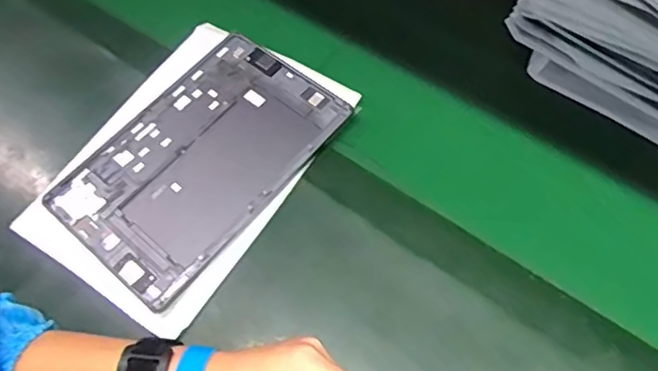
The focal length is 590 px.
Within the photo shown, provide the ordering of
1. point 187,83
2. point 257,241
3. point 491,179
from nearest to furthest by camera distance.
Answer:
point 257,241, point 187,83, point 491,179

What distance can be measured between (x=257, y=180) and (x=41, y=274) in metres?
0.206

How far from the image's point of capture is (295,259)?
1.644ft

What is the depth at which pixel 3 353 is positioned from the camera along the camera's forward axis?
0.411 metres

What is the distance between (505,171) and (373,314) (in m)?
0.292

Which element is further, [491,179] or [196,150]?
[491,179]

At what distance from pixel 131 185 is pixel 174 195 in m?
0.041

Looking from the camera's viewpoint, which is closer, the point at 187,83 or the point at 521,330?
the point at 521,330

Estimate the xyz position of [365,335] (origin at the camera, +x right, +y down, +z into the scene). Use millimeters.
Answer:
(30, 123, 482)

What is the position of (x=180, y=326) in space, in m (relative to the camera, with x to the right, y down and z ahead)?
(-0.119, 0.114, 0.477)

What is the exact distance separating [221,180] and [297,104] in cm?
10.4

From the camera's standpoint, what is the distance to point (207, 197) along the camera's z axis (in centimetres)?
52.9

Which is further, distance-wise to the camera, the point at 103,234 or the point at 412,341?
the point at 103,234

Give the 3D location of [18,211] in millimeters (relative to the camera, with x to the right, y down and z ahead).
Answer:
(-287, 24, 550)

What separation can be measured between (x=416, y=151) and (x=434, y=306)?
10.67 inches

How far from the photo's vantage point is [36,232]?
1.745 feet

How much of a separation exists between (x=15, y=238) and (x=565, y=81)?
539 millimetres

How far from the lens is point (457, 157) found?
70.5cm

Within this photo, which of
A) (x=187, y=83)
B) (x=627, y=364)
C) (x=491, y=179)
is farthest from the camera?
(x=491, y=179)

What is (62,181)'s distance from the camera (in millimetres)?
540

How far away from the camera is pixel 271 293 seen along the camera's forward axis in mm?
493

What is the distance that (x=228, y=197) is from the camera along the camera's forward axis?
0.523 m

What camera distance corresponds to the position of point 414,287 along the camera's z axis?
1.603ft
